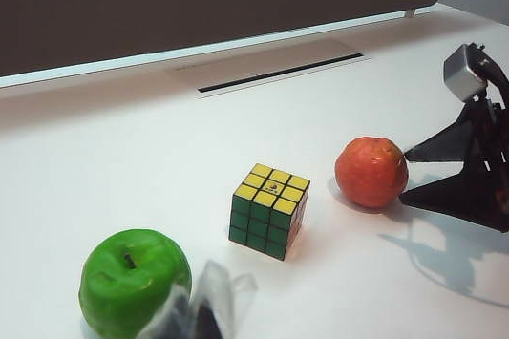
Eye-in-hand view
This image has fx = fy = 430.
1. In a left-right mirrored copy of the photo, which side of the cube located at (268, 201) is the fruit located at (371, 166) on, right or left?
left
2. From the camera's view, does putting your hand on the left side of the cube located at (268, 201) and pushing move the cube located at (268, 201) toward the fruit located at (371, 166)?
yes
